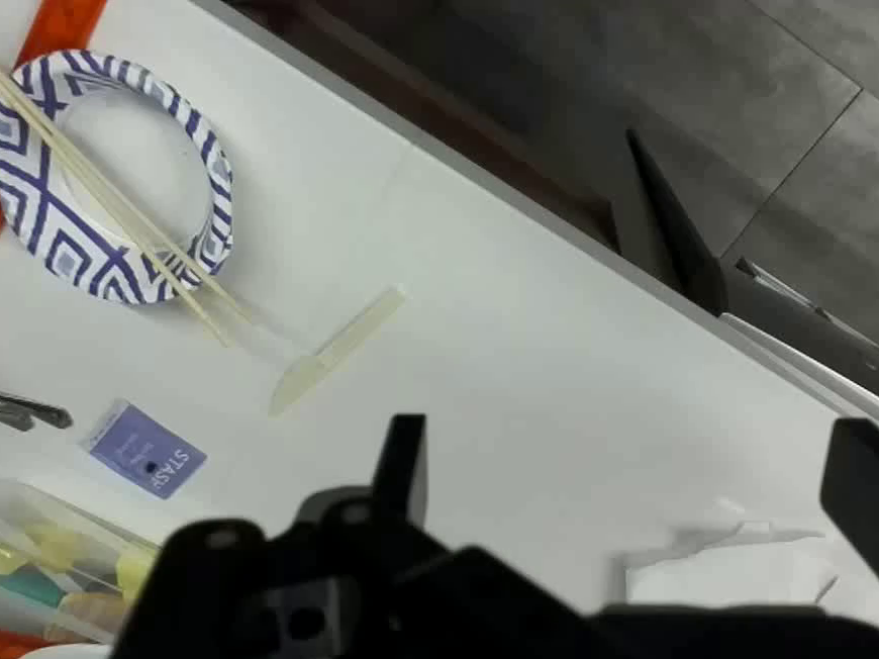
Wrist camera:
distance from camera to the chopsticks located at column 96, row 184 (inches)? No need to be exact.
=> 19
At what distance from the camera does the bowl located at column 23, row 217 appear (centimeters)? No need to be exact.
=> 46
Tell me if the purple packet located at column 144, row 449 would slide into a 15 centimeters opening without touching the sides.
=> yes
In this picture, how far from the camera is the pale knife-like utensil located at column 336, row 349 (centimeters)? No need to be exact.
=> 53
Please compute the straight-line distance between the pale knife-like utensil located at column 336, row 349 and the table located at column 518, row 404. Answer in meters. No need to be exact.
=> 0.14
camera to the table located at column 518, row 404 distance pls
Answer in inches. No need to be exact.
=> 21
